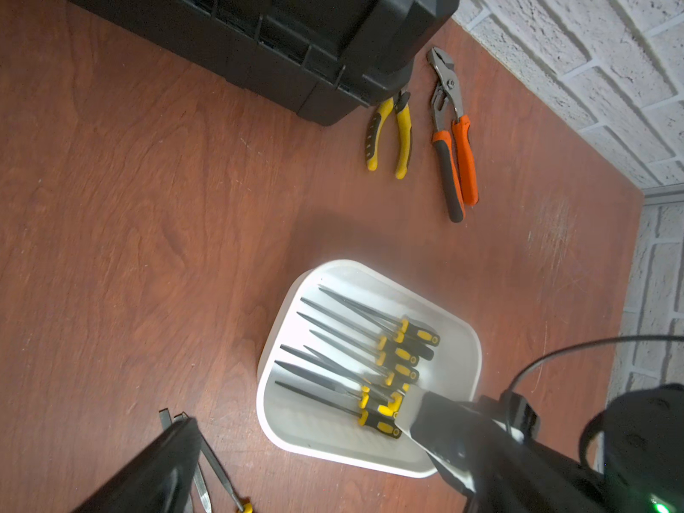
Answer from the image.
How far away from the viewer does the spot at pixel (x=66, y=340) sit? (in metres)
Looks like 0.226 metres.
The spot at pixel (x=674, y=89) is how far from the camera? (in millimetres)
Estimated at 444 millimetres.
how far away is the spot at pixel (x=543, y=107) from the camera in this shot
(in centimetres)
Around 49.1 centimetres.
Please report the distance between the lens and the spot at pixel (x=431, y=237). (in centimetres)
Maybe 39.0 centimetres.
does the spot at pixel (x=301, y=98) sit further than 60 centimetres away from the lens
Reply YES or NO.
NO.
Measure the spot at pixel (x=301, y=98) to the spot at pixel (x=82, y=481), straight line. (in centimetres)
I get 36.3 centimetres.
